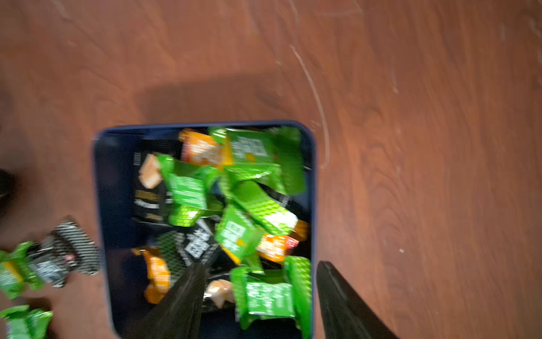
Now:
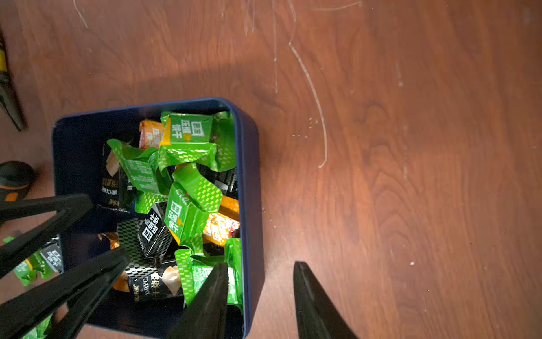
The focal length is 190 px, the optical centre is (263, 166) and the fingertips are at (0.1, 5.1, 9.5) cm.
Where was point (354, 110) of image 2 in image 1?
[354, 113]
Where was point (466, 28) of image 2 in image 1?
[453, 41]
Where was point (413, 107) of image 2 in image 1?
[406, 112]
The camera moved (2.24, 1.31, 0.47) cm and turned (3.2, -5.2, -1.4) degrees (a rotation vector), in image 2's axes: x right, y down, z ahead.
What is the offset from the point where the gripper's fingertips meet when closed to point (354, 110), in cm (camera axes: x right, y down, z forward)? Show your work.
Same point in image 1: (354, 113)
Lens distortion: small
With the camera's turn undone = (354, 113) rotated by (-3.2, 5.2, 1.4) degrees = (376, 124)
Parallax in x = 376 - 354 = 22 px
Pixels from centre = 376 - 263 = 113 px
Depth = (focal length * move right - pixels from centre * move ahead) / parallax = (190 * 2.24 - 113 * 0.47) / 22 = (425.6 - 53.11) / 22 = 372.49 / 22 = 16.9 cm
Right of the camera ≈ 8.2 cm
Down from the camera ≈ -4.7 cm
From the fingertips = (right, down, depth) - fingertips = (8.2, -4.7, 16.9) - (0.1, 5.1, 9.5) = (8.1, -9.8, 7.4) cm
If I closed now, would that point be between the fingertips? no
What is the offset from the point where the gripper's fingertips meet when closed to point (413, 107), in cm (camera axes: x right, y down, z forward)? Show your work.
Same point in image 1: (406, 112)
Lens distortion: small
With the camera's turn undone = (406, 112) rotated by (-3.2, 5.2, 1.4) degrees = (434, 124)
Parallax in x = 434 - 413 = 21 px
Pixels from centre = 434 - 263 = 171 px
Depth = (focal length * move right - pixels from centre * move ahead) / parallax = (190 * 2.24 - 171 * 0.47) / 21 = (425.6 - 80.37) / 21 = 345.23 / 21 = 16.4 cm
Right of the camera ≈ 13.0 cm
Down from the camera ≈ -4.8 cm
From the fingertips = (right, down, depth) - fingertips = (13.0, -4.8, 16.4) - (0.1, 5.1, 9.5) = (12.9, -9.9, 6.9) cm
If I closed now, would that point be between the fingertips? no
